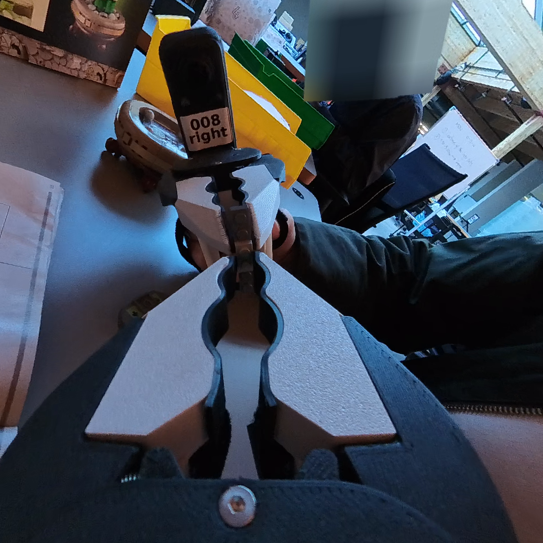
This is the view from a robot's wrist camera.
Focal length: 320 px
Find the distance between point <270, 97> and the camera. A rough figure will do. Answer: 66 centimeters
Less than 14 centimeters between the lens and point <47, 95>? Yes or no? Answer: no
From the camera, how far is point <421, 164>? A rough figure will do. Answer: 139 centimeters
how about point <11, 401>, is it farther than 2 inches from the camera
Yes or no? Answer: yes
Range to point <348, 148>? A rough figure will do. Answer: 112 centimeters
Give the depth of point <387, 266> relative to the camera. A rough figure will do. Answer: 40 centimeters
